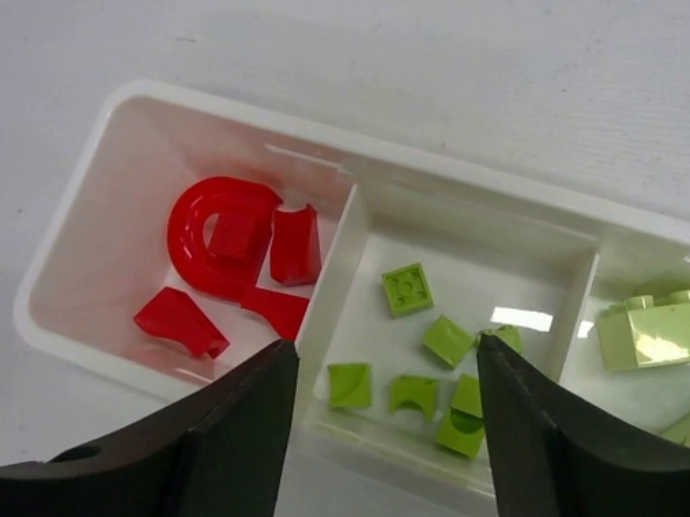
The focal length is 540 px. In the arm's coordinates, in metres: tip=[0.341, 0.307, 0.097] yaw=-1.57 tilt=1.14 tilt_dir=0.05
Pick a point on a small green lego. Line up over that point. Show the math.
Small green lego: at (407, 290)
Spot straight below the gripper: (414, 371)
Error right in the image: about -0.001 m
Error up in the image: about 0.029 m
Image right, in the arm's axes = (cos(yaw), sin(yaw)) = (cos(-1.57), sin(-1.57)) = (0.001, -1.000)
Image up, in the arm's axes = (-sin(yaw), cos(yaw)) = (1.000, 0.001)
Move = error right * image right + error up * image up = -0.001 * (0.001, -1.000) + 0.029 * (1.000, 0.001) = (0.029, 0.001) m
Target = tip + move = (0.341, 0.307) + (0.029, 0.001) = (0.370, 0.308) m
Length of the move = sqrt(0.029^2 + 0.001^2) = 0.029 m
Lined up to begin with (within 0.02 m)? 0.029 >= 0.02, so no
